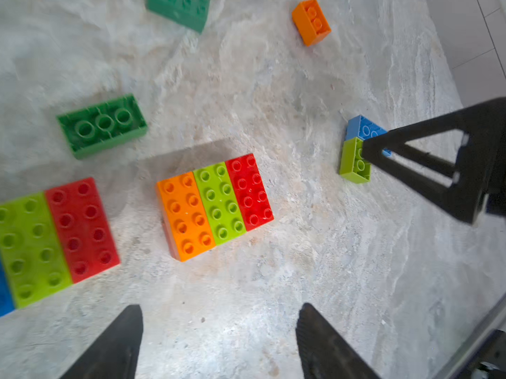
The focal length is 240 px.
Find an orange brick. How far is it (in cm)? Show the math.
Position in the image: (311, 20)
Opposite edges: (297, 28), (323, 15)
Size in pixels = √((323 − 297)² + (28 − 15)²) = 29 px
Physical size ≈ 4.0 cm
Depth = focal length × physical size ÷ size in pixels = 240 × 4.0 ÷ 29 = 33.1 cm
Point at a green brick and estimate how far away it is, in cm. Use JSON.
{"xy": [102, 125], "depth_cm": 20.2}
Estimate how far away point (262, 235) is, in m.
0.26
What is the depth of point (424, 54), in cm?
43.8
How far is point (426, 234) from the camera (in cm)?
35.4
